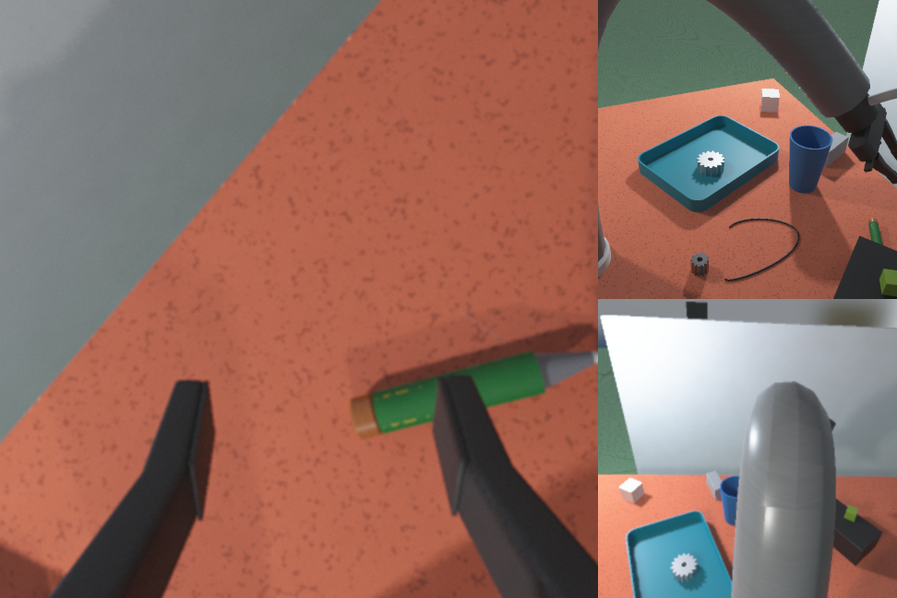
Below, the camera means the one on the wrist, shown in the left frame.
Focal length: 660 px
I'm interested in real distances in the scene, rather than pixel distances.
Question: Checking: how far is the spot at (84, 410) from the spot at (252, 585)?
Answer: 105 mm.

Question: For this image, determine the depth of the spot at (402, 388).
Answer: 247 mm.

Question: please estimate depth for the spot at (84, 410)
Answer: 294 mm.

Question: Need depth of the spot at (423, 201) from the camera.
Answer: 267 mm.

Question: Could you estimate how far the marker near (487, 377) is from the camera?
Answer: 237 mm.

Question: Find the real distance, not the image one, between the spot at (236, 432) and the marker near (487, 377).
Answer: 106 mm.

